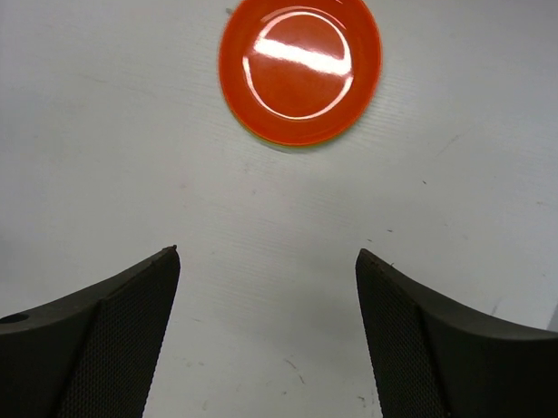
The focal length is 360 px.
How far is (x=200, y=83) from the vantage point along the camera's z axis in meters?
0.365

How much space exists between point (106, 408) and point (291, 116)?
302 millimetres

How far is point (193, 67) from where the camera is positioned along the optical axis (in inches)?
14.33

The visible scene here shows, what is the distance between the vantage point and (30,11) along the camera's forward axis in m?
0.382

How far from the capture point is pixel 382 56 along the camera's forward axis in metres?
0.335

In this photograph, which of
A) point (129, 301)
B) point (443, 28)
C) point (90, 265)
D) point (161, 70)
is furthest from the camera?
point (90, 265)

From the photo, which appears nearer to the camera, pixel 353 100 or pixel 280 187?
pixel 353 100

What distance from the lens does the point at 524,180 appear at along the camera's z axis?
0.331 meters

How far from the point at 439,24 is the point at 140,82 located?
299mm

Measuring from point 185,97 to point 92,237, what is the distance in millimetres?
191

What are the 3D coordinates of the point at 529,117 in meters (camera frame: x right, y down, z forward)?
(0.231, -0.085, 0.324)

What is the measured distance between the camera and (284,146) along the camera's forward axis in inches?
14.14

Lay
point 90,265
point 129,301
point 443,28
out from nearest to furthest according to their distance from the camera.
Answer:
point 129,301 < point 443,28 < point 90,265

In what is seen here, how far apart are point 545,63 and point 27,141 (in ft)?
1.750

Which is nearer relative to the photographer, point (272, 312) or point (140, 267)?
point (140, 267)

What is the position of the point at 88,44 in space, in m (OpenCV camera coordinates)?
(-0.202, -0.174, 0.377)

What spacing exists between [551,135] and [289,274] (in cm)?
28.0

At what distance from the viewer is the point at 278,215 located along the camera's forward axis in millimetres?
369

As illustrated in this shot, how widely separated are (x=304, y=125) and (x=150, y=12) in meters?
0.197

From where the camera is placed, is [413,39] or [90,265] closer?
[413,39]

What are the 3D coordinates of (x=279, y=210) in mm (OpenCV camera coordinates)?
(0, 2, 368)

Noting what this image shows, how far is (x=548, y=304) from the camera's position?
34.2 centimetres

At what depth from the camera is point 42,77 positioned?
38.9 cm
